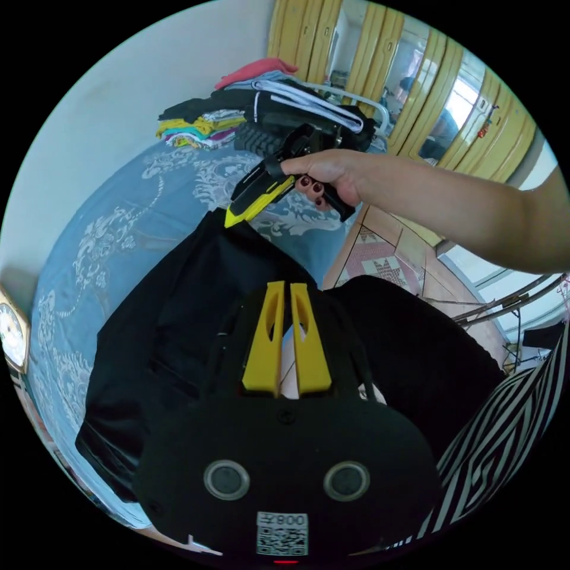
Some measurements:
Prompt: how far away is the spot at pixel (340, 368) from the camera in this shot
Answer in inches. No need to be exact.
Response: 3 inches

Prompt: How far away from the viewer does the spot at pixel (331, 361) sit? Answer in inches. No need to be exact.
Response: 3 inches

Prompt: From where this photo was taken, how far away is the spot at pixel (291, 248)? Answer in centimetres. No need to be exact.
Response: 33 centimetres

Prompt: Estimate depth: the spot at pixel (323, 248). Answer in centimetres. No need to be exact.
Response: 35 centimetres

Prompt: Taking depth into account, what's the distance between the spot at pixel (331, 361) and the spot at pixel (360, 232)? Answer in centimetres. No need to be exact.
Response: 131 centimetres

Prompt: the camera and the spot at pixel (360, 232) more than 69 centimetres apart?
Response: Yes

